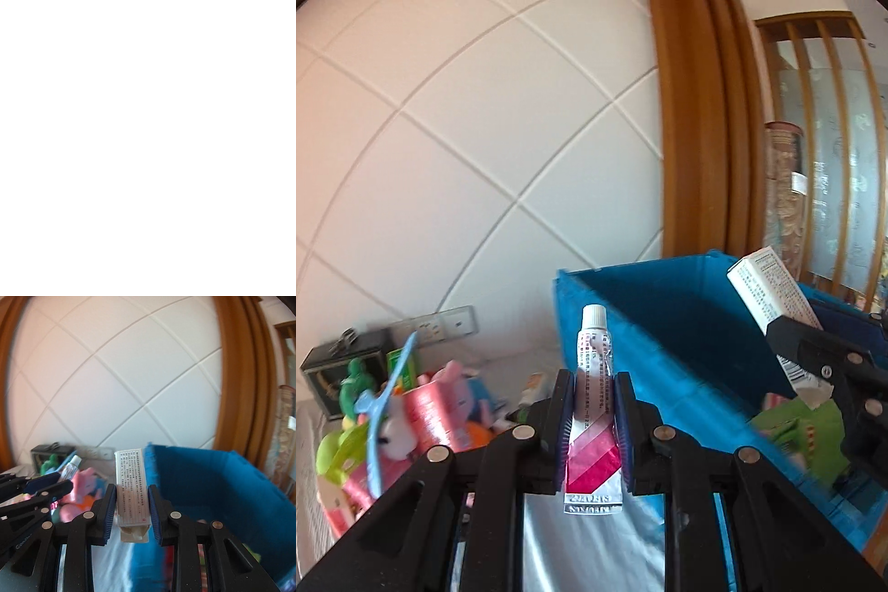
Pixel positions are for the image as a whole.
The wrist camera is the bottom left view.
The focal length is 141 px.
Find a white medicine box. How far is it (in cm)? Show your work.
Position in the image: (132, 489)
Opposite edges: (117, 498), (147, 495)
Apparent size = √((147 − 117)² + (498 − 495)²) = 30 px
True size ≈ 2.3 cm
Depth = focal length × true size / apparent size = 141 × 2.3 / 30 = 10.8 cm
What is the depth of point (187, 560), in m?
0.04
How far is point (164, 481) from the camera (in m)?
0.57
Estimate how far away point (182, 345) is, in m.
0.58
